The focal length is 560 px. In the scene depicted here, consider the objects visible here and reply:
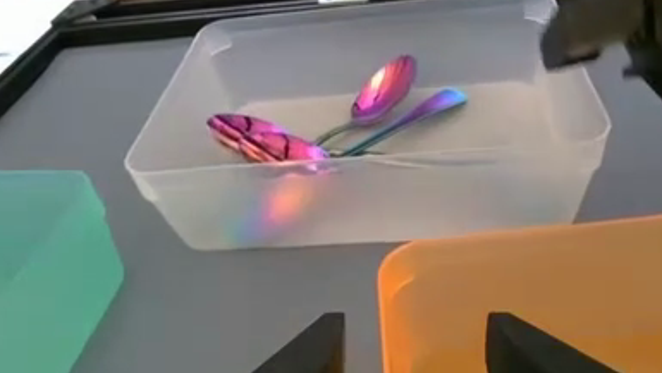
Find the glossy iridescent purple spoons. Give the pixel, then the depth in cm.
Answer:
(384, 88), 40.9 cm

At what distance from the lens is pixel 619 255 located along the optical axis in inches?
8.87

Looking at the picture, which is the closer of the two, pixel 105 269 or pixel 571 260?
pixel 571 260

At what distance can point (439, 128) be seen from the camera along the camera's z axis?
0.400 m

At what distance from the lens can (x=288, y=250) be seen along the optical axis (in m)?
0.336

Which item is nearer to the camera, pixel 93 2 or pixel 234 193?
pixel 234 193

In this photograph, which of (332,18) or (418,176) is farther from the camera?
(332,18)

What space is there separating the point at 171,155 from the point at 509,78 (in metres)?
0.255

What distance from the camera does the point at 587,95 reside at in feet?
0.979

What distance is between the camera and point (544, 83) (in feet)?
1.308

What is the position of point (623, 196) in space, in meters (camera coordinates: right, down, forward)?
(0.175, 0.006, 0.324)

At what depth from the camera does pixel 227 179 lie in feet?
0.975

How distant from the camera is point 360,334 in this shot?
0.923ft

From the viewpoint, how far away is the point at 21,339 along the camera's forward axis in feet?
0.836

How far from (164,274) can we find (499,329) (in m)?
0.276

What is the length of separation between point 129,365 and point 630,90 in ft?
1.250

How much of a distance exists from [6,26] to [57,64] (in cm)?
293.6

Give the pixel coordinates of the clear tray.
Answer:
[375,205]

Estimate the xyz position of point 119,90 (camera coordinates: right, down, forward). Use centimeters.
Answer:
(-19.1, -8.6, 52.6)
